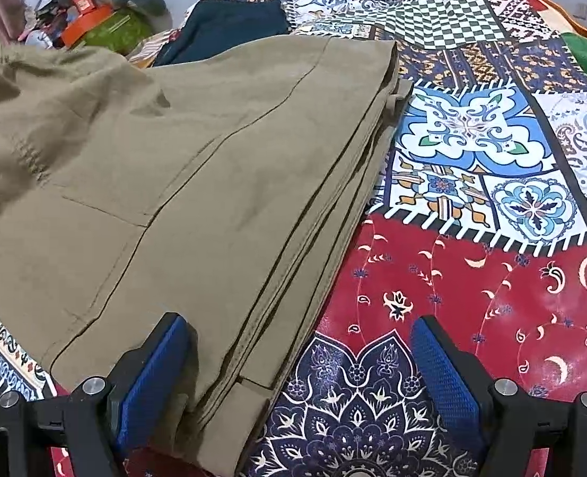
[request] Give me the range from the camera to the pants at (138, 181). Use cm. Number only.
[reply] 15.7
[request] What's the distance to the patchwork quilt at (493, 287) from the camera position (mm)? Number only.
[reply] 139
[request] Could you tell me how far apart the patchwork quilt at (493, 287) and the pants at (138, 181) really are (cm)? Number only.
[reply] 18.9
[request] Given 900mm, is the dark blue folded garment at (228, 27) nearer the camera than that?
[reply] Yes
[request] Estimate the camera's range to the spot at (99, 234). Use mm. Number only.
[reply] 138
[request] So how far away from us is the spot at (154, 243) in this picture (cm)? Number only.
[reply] 13.6
